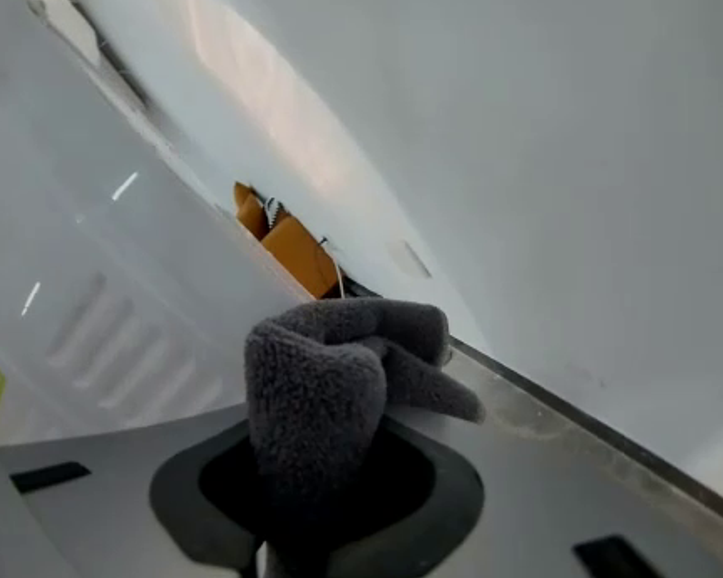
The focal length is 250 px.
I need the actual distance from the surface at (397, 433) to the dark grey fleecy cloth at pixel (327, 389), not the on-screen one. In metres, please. around 0.029 m
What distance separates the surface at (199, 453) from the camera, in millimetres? around 56 mm
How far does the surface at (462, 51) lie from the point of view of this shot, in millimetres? around 117 mm
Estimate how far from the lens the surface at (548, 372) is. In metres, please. around 0.392 m
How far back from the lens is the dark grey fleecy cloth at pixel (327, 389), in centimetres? around 6.9 cm
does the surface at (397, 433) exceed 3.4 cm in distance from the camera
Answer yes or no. yes
